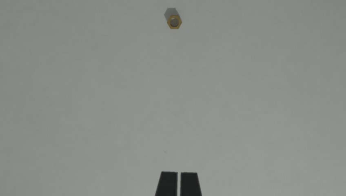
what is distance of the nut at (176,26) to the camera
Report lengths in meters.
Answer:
The nut at (176,26) sits about 0.31 meters away.
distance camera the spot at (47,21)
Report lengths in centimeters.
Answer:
That's 32 centimeters.
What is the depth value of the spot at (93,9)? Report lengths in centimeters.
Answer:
Maybe 31 centimeters.
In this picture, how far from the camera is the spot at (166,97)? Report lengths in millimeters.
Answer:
Its depth is about 343 millimeters.
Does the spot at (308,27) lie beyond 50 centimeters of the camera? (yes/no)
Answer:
no
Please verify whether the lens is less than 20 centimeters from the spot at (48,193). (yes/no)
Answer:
no
